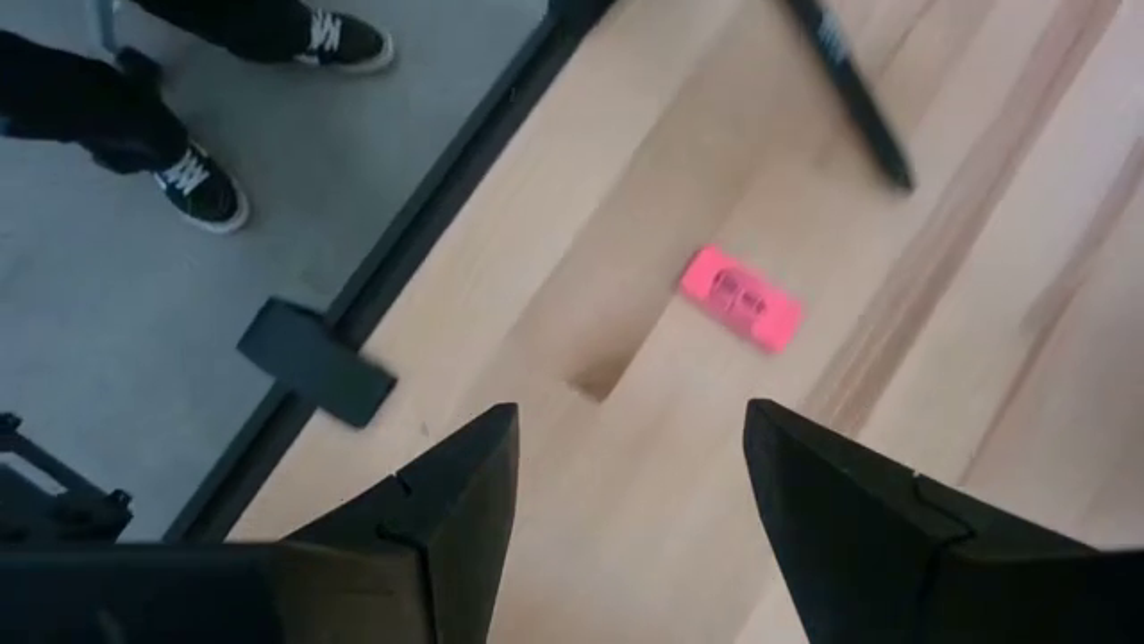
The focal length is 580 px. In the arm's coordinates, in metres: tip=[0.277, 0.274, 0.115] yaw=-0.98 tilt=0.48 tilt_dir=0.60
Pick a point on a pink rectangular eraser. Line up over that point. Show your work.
Pink rectangular eraser: at (748, 305)
Spot straight below the gripper: (601, 407)
Gap right in the picture ≈ 0.058 m
Gap up in the picture ≈ 0.042 m
Picture right, in the arm's axes = (cos(yaw), sin(yaw)) = (cos(-0.98), sin(-0.98)) = (0.557, -0.830)
Picture up, in the arm's axes = (-sin(yaw), cos(yaw)) = (0.830, 0.557)
Move = gap right × picture right + gap up × picture up = 0.058 × (0.557, -0.830) + 0.042 × (0.830, 0.557) = (0.067, -0.025) m
Goal = tip + move = (0.277, 0.274) + (0.067, -0.025) = (0.344, 0.249) m
Length of the move = √(0.067² + (-0.025)²) = 0.072 m
Lined up to begin with (within 0.02 m)? 0.072 ≥ 0.02, so no
